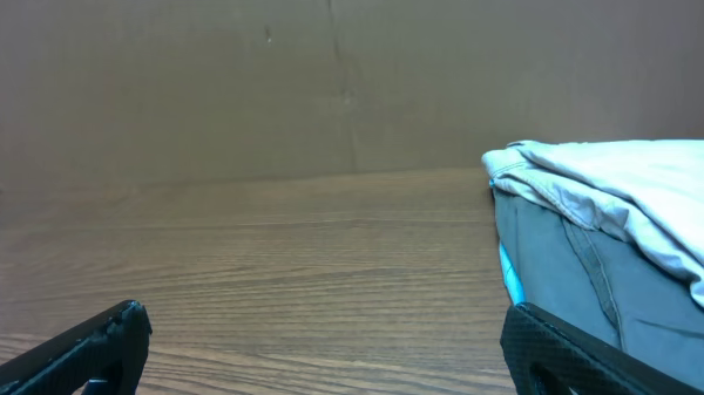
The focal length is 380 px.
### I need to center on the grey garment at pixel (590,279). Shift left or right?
Right.

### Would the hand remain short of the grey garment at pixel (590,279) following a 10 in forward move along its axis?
No.

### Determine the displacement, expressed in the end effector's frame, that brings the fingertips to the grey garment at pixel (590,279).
Right by 7.7 in, then down by 4.3 in, then forward by 6.1 in.

